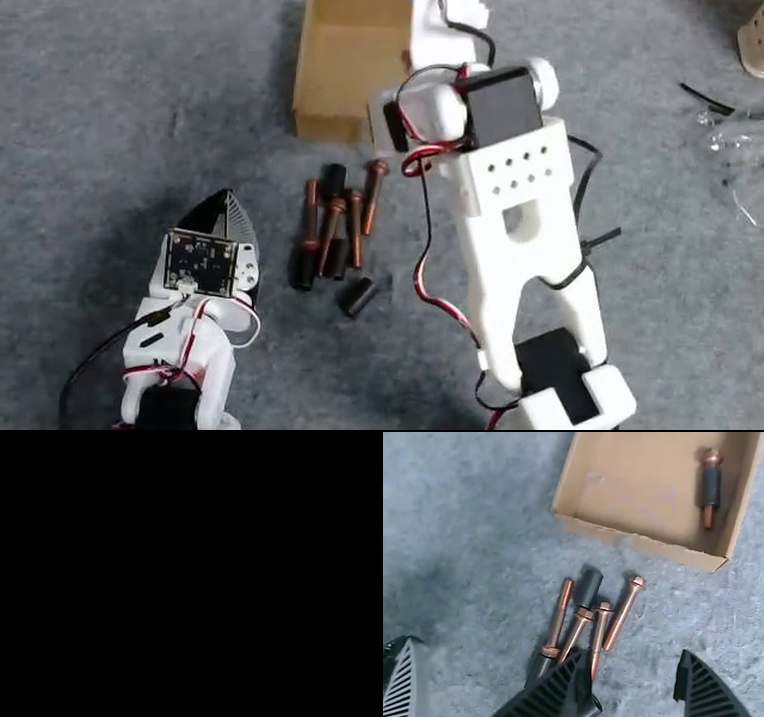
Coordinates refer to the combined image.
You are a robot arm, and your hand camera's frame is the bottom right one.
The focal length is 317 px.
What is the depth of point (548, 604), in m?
0.31
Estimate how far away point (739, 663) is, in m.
0.29
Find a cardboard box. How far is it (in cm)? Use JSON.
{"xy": [623, 495], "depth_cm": 31.3}
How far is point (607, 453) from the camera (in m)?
0.32
